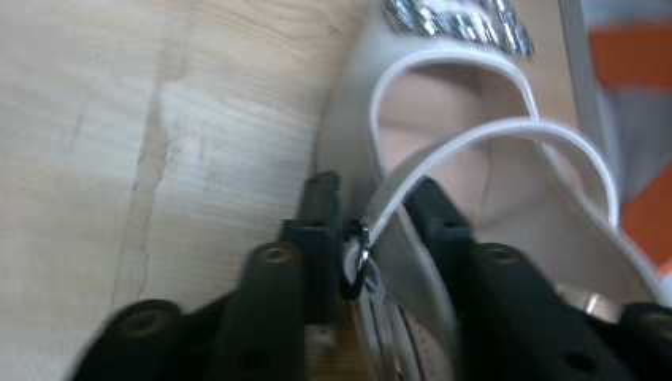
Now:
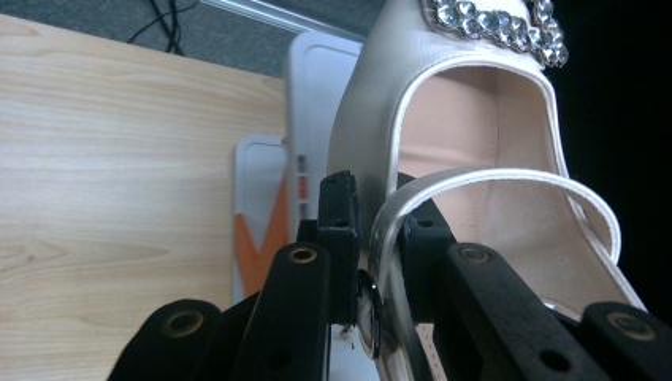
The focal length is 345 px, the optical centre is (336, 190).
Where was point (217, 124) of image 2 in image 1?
out of view
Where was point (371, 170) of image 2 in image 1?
moved
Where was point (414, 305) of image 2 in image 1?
on the gripper
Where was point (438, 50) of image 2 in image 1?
moved
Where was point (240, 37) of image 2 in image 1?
out of view
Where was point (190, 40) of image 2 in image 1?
out of view
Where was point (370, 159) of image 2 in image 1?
moved
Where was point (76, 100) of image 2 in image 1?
out of view
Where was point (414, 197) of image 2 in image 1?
moved
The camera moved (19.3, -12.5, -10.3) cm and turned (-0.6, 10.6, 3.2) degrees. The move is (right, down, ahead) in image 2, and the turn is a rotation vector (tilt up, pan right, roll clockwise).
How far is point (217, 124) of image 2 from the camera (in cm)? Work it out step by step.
Match in image 1: out of view, so can't triangulate
Depth by eye ≈ 34.8 cm
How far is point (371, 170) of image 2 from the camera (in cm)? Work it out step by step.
Match in image 1: it moved, so can't triangulate
Depth by eye ≈ 10.5 cm
